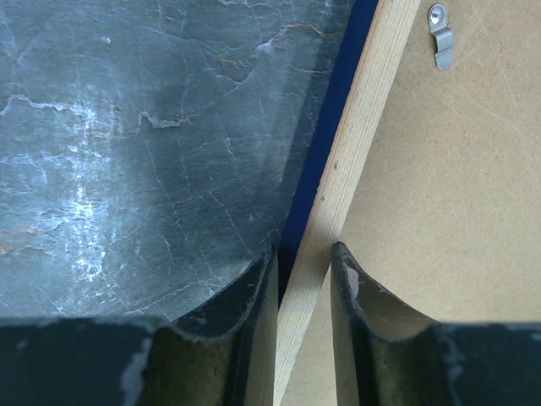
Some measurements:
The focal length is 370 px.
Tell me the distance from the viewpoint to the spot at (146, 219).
13.5 centimetres
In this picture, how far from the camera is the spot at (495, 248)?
17.7 centimetres
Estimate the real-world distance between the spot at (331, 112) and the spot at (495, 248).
12.0 centimetres
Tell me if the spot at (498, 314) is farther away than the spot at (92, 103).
yes
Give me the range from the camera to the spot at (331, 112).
12.9 centimetres
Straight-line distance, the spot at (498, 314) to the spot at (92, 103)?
22.1 centimetres
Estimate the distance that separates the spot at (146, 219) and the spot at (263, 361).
6.8 centimetres
